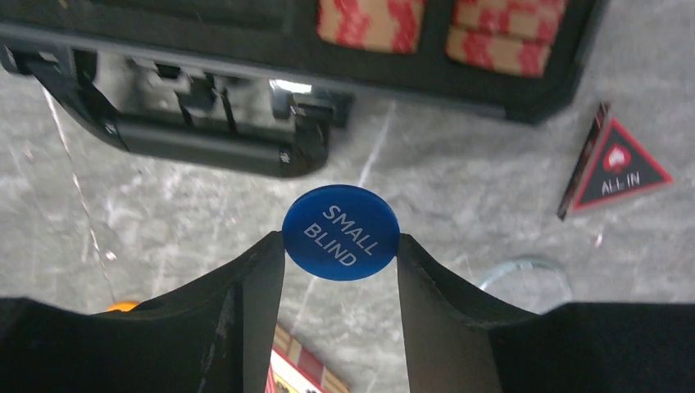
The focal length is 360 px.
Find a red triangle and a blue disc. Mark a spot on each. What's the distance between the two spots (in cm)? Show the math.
Red triangle: at (626, 172), depth ≈ 20.2 cm
Blue disc: at (341, 231), depth ≈ 14.1 cm
Difference across the image ≈ 16.4 cm
Depth difference = 20.2 - 14.1 = 6.1 cm
Total distance = sqrt(difference across the image^2 + depth difference^2) = sqrt(16.4^2 + 6.1^2) = 17.5 cm
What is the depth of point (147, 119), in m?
0.19
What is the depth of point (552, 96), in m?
0.14
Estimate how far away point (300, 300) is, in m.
0.26
